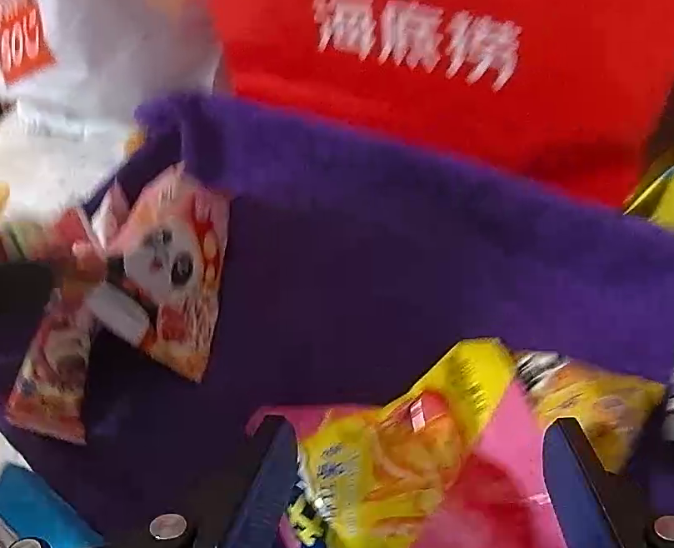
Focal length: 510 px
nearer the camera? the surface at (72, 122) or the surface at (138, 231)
The surface at (138, 231), by the look of it.
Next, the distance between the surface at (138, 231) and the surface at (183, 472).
Roughly 10.0 cm in a straight line.
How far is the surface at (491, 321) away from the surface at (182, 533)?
Roughly 16.8 cm.
